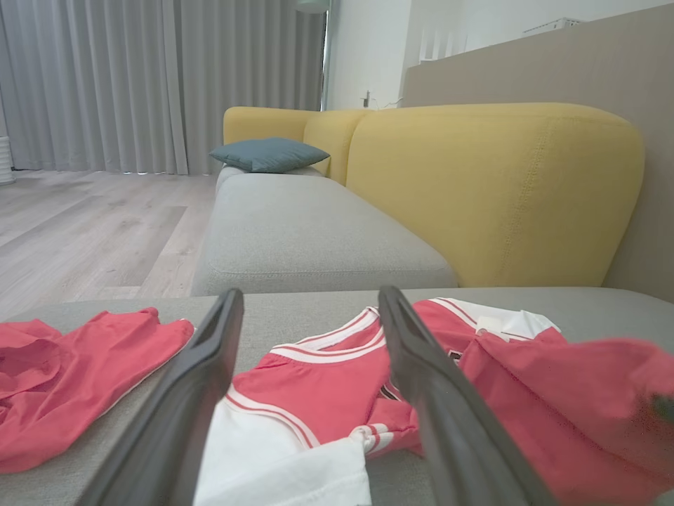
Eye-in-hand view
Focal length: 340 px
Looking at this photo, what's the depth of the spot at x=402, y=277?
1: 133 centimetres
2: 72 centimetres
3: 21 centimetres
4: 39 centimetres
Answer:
2
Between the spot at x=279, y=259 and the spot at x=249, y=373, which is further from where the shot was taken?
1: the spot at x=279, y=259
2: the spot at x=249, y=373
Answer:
1
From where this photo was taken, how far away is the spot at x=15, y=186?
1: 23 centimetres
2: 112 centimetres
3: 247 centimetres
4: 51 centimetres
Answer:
3
